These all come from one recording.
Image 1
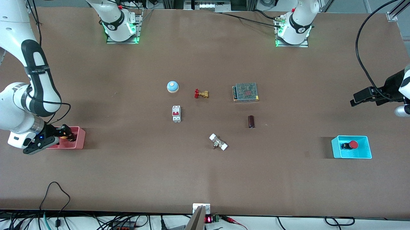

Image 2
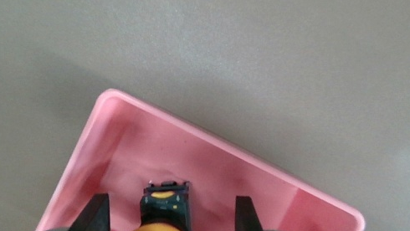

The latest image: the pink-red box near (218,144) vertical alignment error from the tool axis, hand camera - Up by 3 centimetres
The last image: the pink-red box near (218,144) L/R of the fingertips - Right
